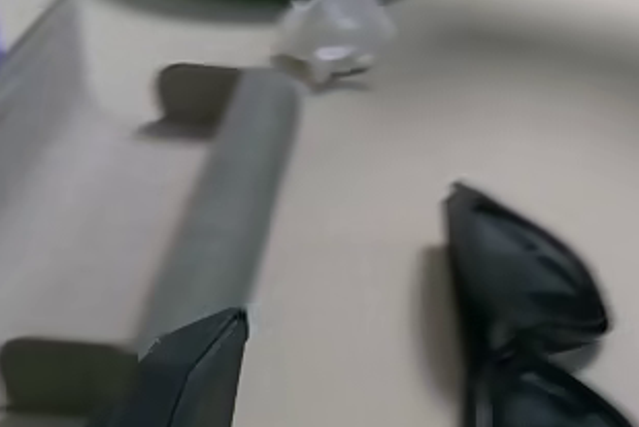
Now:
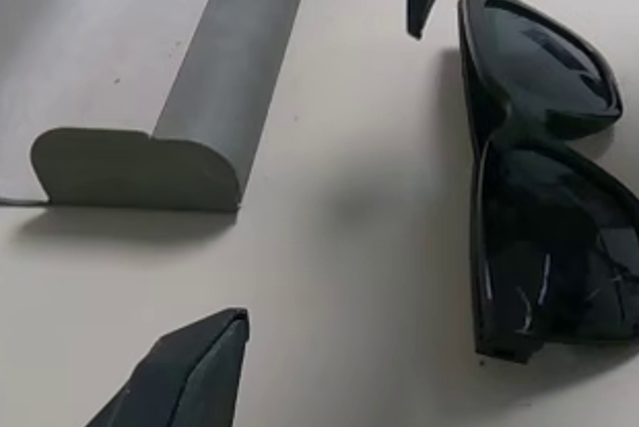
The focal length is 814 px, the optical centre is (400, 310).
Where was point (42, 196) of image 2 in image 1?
[2, 402]
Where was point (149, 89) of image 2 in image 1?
[122, 291]
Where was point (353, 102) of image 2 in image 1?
[337, 303]
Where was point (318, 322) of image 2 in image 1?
out of view
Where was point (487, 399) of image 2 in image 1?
out of view
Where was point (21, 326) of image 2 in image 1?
out of view
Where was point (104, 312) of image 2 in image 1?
out of view
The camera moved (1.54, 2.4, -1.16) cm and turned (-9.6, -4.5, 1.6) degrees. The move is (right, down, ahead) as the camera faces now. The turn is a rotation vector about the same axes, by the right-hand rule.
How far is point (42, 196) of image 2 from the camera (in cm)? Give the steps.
Match in image 1: (2, 402)
Lens distortion: small
Corrected for the turn = (2, 402) rotated by (9.6, 4.5, -1.6) degrees = (81, 274)
Parallax in y = 274 - 196 = 78 px
Pixels from centre = 274 - 310 = -36 px
Depth = (focal length * move down - pixels from centre * move ahead) / parallax = (814 * 2.4 - (-36) * (-1.16)) / 78 = (1953.6 - 41.76) / 78 = 1911.84 / 78 = 24.5 cm
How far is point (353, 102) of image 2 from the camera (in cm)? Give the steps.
Match in image 1: (337, 303)
Lens distortion: small
Corrected for the turn = (337, 303) rotated by (9.6, 4.5, -1.6) degrees = (399, 166)
Parallax in y = 166 - 102 = 64 px
Pixels from centre = 166 - 310 = -144 px
Depth = (focal length * move down - pixels from centre * move ahead) / parallax = (814 * 2.4 - (-144) * (-1.16)) / 64 = (1953.6 - 167.04) / 64 = 1786.56 / 64 = 27.9 cm
